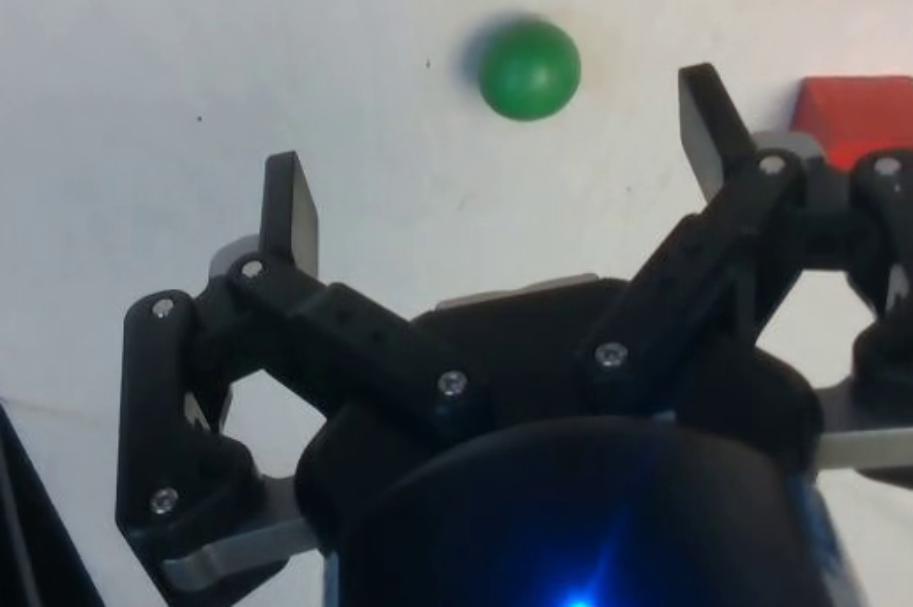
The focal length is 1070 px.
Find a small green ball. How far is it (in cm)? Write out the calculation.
Location: (530, 62)
Opposite edges: (479, 71), (580, 71)
Span in the image = 580 - 479 = 101 px
True span ≈ 4.2 cm
Depth = focal length · true span / span in the image = 1070 · 4.2 / 101 = 44.5 cm
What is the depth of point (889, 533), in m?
0.724
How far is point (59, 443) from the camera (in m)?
0.706
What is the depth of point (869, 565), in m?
0.750
